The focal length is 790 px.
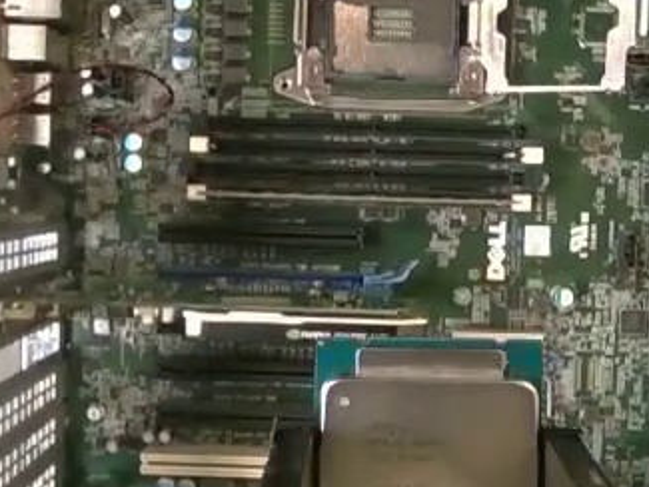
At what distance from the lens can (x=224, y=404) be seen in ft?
1.190

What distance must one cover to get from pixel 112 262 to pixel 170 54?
9.7cm

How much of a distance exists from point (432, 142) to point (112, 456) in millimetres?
204

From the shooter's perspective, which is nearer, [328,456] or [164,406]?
[328,456]

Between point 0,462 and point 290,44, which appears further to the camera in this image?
point 290,44

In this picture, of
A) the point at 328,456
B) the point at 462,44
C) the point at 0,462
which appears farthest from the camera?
the point at 462,44

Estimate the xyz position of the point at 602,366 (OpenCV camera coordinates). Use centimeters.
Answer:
(12.7, 5.6, 35.8)

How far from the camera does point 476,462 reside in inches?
6.14

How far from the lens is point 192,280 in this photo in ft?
1.182

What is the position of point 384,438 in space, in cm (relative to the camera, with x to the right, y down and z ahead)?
(1.2, 3.8, 15.7)

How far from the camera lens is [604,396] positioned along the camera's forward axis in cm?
35.8

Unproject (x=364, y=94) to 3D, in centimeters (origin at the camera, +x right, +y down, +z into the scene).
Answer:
(1.8, -6.7, 35.0)

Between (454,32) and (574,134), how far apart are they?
0.071 m

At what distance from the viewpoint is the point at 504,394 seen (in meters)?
0.155

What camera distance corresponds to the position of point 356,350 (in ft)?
0.530

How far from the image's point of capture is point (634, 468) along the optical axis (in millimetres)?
359

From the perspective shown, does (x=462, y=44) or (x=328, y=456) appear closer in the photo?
(x=328, y=456)

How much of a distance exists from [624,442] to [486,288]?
3.78 inches

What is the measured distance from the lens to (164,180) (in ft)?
1.175

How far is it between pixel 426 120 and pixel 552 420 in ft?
0.484

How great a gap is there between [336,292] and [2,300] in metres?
0.138

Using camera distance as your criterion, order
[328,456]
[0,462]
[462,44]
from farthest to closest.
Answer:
[462,44]
[0,462]
[328,456]

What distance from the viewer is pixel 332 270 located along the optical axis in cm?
35.9
